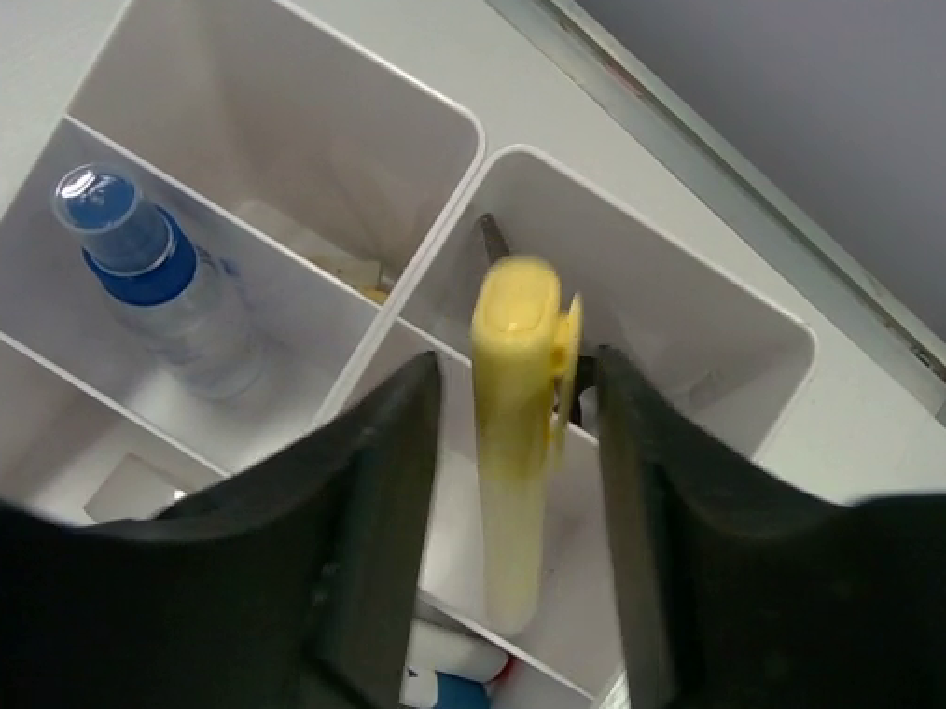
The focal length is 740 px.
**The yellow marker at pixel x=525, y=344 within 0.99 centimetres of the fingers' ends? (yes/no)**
No

